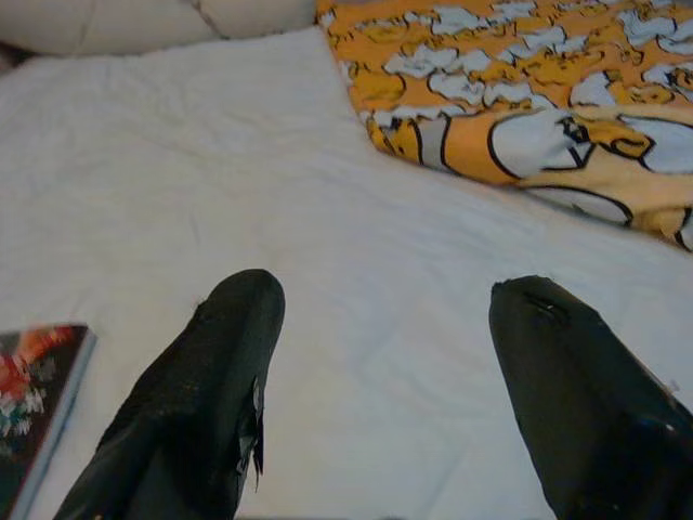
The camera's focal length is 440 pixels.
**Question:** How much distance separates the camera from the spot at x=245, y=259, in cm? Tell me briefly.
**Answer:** The distance from the camera to the spot at x=245, y=259 is 44.3 centimetres.

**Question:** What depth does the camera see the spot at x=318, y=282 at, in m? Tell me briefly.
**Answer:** From the lens, the spot at x=318, y=282 is about 0.414 metres away.

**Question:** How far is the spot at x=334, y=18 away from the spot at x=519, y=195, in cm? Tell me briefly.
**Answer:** Measured in 3D, the distance from the spot at x=334, y=18 to the spot at x=519, y=195 is 77.7 centimetres.

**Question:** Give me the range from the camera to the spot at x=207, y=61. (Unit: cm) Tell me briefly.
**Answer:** From where the picture was taken, the spot at x=207, y=61 is about 90.7 centimetres away.

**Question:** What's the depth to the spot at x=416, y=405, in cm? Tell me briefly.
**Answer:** Measured from the camera, the spot at x=416, y=405 is 31.8 centimetres away.

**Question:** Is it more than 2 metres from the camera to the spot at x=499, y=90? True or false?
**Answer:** False

